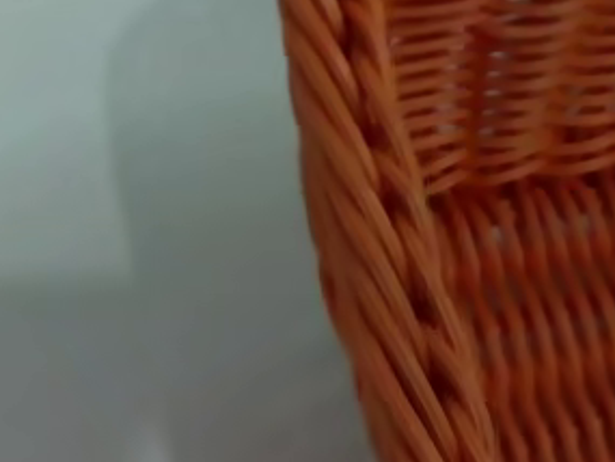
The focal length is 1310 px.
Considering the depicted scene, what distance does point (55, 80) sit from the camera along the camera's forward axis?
1.212 ft

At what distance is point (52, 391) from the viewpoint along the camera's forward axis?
13.03 inches

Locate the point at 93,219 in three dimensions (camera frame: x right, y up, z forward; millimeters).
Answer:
(-58, 3, 356)

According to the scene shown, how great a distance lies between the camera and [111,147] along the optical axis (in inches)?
14.39

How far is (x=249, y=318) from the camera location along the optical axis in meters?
0.353

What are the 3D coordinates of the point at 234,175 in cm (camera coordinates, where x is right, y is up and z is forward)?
(-2.0, 1.5, 36.9)

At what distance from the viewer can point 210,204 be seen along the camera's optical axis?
1.195 ft

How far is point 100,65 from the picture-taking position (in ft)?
1.229

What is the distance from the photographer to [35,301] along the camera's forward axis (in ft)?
1.118

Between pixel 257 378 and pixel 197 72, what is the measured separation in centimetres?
9.3

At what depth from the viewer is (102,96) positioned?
37.1cm

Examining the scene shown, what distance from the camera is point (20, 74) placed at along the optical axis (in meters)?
0.366

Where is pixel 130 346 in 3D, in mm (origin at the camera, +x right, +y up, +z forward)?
(-46, -30, 343)
